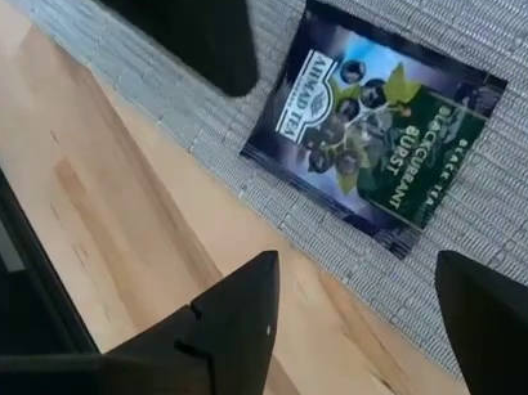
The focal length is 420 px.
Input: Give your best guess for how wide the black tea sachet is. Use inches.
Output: 3.0 in
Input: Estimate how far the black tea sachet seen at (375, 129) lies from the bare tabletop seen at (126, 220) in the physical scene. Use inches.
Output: 5.1 in
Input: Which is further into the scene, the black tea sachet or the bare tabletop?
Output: the bare tabletop
